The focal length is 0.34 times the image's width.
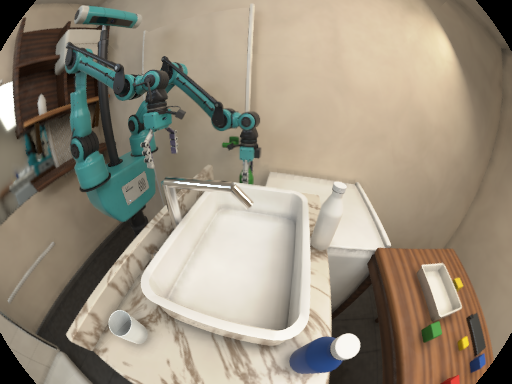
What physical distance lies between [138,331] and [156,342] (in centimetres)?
6.0

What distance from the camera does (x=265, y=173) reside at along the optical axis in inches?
44.20

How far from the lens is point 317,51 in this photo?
0.678 m

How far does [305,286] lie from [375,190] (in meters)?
1.015

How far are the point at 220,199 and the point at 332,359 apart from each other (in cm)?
62.3

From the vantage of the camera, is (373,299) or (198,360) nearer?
(198,360)

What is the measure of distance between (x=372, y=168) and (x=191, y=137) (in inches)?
45.60

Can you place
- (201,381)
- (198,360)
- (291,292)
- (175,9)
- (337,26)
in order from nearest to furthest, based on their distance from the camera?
(201,381), (198,360), (291,292), (337,26), (175,9)

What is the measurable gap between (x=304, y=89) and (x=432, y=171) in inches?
43.19

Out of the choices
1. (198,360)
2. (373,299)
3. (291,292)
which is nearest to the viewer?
(198,360)

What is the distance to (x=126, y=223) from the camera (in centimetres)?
176.5

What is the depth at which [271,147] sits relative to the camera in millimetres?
1025

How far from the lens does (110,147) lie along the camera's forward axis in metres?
0.629

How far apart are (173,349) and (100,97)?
97.4 cm

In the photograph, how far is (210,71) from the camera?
779 mm

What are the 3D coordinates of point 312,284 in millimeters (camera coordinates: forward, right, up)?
(443, 164, -268)

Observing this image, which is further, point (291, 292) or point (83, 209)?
point (83, 209)

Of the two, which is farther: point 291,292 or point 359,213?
point 359,213

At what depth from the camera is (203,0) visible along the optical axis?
0.572 m

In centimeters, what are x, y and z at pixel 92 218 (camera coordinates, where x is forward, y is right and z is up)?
(127.1, -172.4, -27.9)

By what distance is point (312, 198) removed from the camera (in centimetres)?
83.0

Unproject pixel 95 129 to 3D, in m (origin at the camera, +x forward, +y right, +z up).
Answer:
(1.161, -1.611, 0.627)

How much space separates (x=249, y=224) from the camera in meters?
0.641
